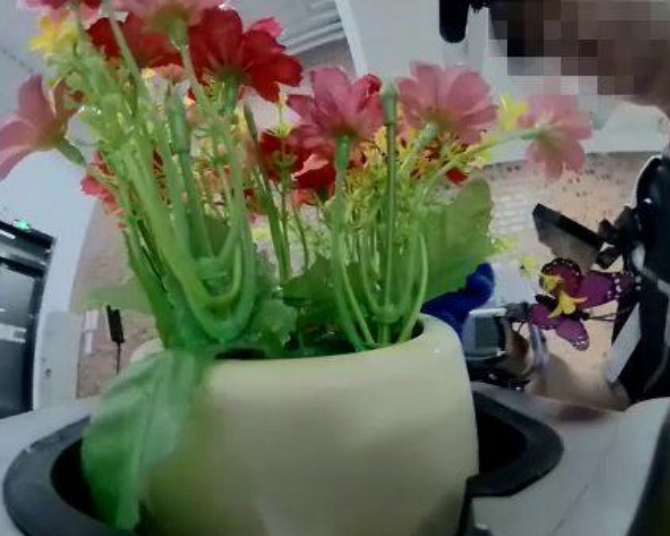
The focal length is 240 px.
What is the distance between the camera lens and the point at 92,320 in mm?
2395

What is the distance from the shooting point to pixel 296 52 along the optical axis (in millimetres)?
3087

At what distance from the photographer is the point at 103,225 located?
3.063 meters

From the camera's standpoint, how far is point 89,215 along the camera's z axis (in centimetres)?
334.0

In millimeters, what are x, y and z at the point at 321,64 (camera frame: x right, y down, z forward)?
(-99, -2865, 2800)

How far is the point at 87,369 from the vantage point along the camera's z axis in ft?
7.036

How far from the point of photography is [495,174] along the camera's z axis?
1674mm

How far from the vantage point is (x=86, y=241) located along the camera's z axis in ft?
10.304

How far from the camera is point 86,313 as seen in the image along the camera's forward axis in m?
2.487

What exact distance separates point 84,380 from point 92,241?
249.8 cm

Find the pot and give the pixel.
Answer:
(308, 490)

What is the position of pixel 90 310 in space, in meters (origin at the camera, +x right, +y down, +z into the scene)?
(-3.614, 0.633, 2.473)
